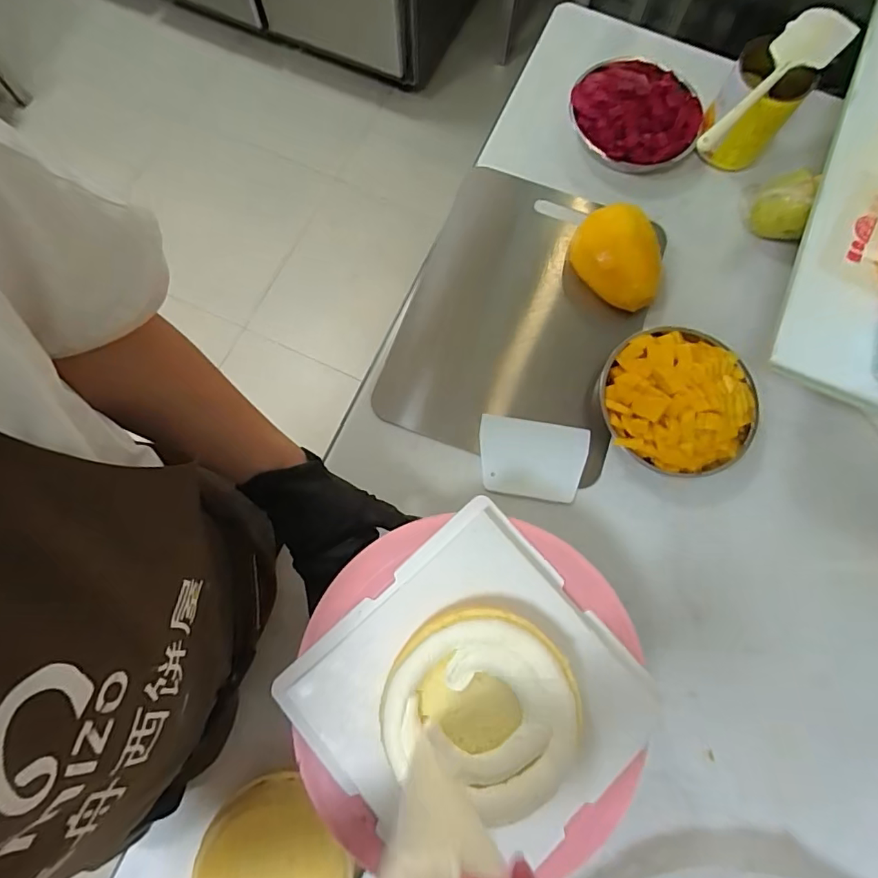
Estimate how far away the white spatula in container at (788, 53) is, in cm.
62.1
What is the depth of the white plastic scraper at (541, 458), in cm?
60.7
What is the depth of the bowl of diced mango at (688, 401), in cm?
60.0
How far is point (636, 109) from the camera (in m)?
0.67
